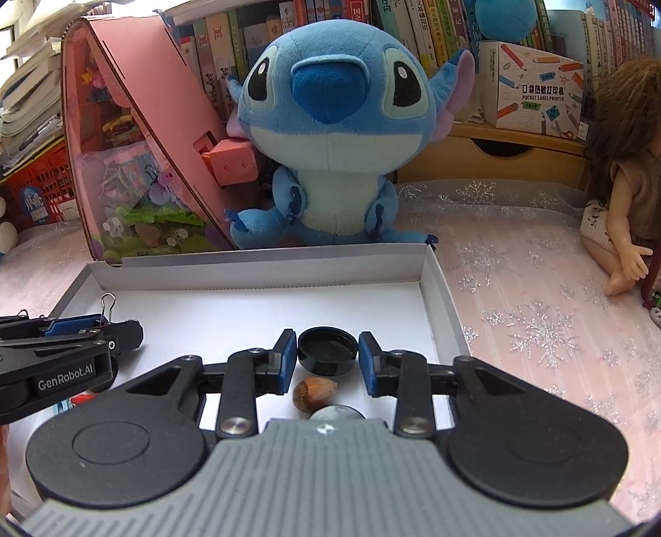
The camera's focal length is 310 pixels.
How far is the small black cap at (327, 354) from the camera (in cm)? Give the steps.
Physical size ≈ 2.6 cm
Edge pixels: (327, 326), (327, 376)
Size in the image = 376 - 326 = 50 px
Depth = focal length · physical size / size in the image = 310 · 2.6 / 50 = 16.1 cm
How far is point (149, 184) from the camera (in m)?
0.234
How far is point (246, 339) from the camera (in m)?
0.196
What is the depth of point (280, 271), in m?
0.222
